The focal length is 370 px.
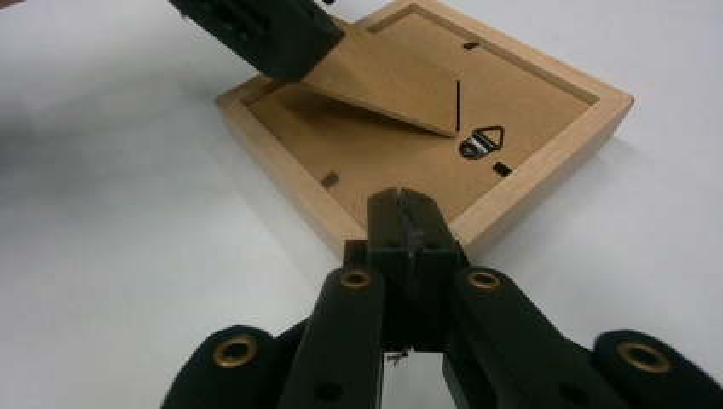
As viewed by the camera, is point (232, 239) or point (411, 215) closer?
point (411, 215)

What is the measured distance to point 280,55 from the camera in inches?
3.92

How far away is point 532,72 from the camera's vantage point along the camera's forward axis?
0.153 meters

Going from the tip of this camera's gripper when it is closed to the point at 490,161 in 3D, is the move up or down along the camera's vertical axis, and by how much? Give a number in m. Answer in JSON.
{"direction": "up", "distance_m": 0.022}

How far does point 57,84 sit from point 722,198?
0.350 metres

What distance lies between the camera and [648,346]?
5.2cm

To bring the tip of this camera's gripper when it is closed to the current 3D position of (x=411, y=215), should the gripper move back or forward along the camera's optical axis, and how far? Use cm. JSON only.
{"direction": "back", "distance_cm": 3.4}

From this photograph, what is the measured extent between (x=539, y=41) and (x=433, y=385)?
191 millimetres

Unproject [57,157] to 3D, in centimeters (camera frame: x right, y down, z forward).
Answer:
(-16.0, -2.5, 19.4)

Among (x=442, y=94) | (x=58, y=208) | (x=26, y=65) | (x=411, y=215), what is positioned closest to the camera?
(x=411, y=215)

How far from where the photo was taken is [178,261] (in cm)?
15.1

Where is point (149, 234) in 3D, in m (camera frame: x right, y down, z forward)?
(-0.092, 0.013, 0.160)

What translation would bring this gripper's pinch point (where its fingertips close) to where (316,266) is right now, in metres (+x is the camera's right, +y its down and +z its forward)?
(-0.026, 0.018, 0.031)

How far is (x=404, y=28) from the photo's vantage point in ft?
0.595

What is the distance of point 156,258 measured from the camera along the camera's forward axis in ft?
0.503

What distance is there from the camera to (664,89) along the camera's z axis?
0.178 metres

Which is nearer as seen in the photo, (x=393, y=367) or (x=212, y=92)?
(x=393, y=367)

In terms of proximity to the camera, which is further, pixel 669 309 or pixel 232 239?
pixel 232 239

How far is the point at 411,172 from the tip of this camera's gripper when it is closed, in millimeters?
27

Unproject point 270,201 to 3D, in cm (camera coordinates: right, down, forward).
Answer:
(-4.0, -0.1, 16.3)

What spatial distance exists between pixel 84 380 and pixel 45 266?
5.9 centimetres

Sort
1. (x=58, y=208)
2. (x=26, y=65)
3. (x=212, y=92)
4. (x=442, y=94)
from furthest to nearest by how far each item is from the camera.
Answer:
(x=26, y=65) → (x=212, y=92) → (x=58, y=208) → (x=442, y=94)

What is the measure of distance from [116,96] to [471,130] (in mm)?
205

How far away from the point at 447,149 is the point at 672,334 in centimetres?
9.4

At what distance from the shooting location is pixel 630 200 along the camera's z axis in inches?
5.74

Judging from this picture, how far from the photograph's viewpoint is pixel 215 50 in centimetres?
23.5

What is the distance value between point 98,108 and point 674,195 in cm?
29.0
